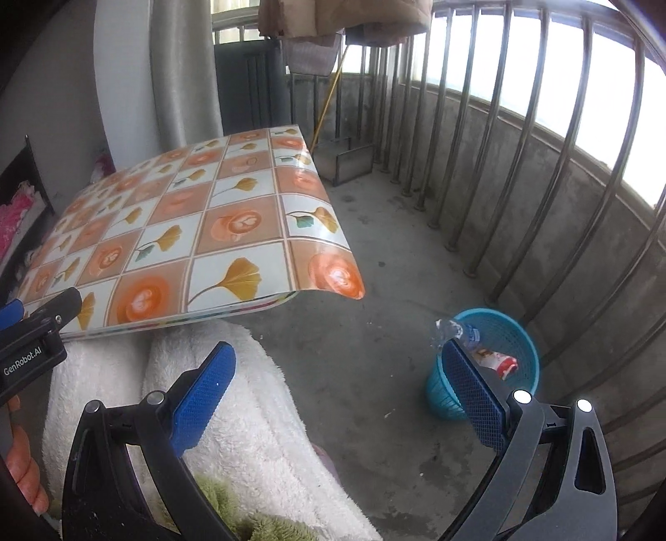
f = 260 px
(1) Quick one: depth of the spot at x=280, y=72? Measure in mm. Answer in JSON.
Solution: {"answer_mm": 776}
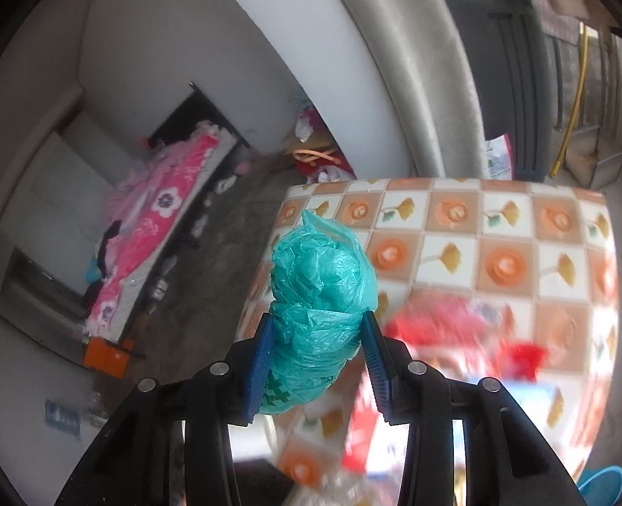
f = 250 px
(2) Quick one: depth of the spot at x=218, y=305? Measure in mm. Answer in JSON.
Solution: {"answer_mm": 1375}
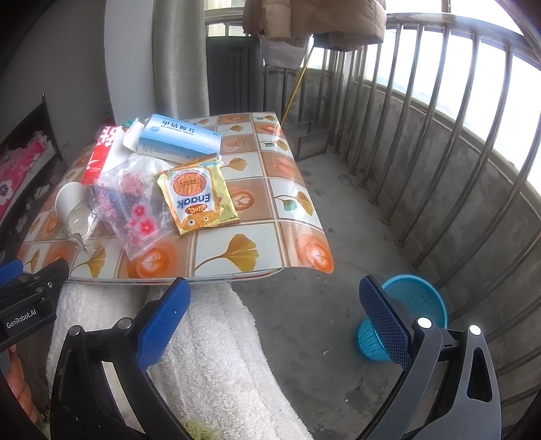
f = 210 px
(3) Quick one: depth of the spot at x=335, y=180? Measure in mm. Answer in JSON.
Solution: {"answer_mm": 1193}
